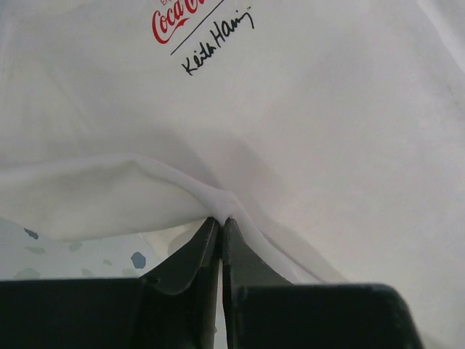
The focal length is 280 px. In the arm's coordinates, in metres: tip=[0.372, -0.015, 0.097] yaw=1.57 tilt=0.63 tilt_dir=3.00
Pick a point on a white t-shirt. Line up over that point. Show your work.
White t-shirt: at (327, 110)
Going straight down, the gripper lands at: (215, 186)
Gap right in the image ~ 0.091 m
Gap up in the image ~ 0.060 m
Image right, in the arm's axes = (cos(yaw), sin(yaw)) = (cos(1.57), sin(1.57)) = (0.001, 1.000)
Image up, in the arm's axes = (-sin(yaw), cos(yaw)) = (-1.000, 0.001)
Move = gap right * image right + gap up * image up = 0.091 * (0.001, 1.000) + 0.060 * (-1.000, 0.001) = (-0.060, 0.091) m
New position = tip + move = (0.372, -0.015) + (-0.060, 0.091) = (0.312, 0.076) m
Length of the move = sqrt((-0.060)**2 + 0.091**2) = 0.109 m
Lined up before the move (within 0.02 m)? 0.109 >= 0.02, so no
